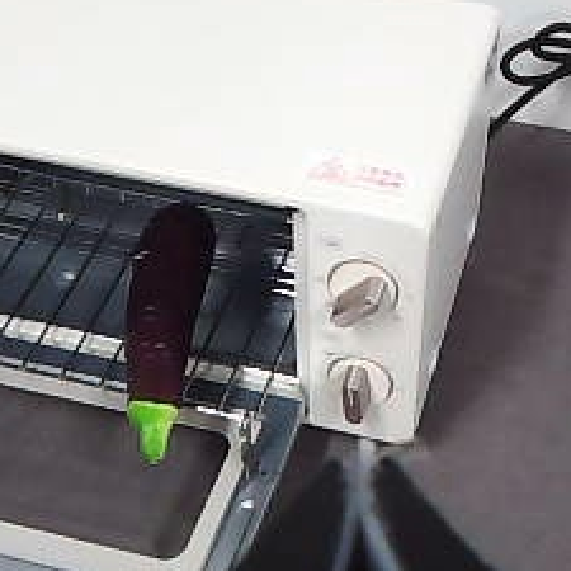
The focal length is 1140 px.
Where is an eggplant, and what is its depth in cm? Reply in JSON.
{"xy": [166, 305], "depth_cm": 63.0}
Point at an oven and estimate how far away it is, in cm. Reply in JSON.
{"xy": [166, 39], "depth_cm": 65.8}
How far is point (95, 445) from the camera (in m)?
0.699
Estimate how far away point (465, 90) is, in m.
0.633
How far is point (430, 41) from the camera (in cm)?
66.5
